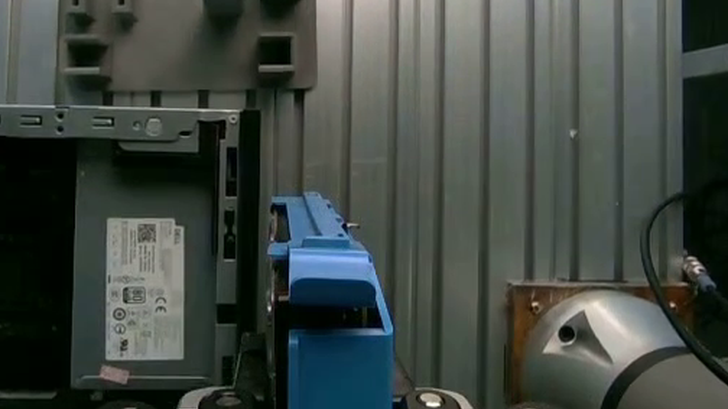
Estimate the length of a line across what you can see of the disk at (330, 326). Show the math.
True size ~ 2.3 cm
Edge pixels: (275, 328), (392, 324)
Size in pixels = sqrt((392 - 275)**2 + (328 - 324)**2) = 117 px
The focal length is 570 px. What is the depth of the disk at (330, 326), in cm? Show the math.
Depth = focal length * true size / size in pixels = 570 * 2.3 / 117 = 11.2 cm
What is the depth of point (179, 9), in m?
0.47
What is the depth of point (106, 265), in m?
0.31
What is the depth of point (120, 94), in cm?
46.9
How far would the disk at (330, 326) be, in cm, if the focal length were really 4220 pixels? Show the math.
Depth = focal length * true size / size in pixels = 4220 * 2.3 / 117 = 83.0 cm
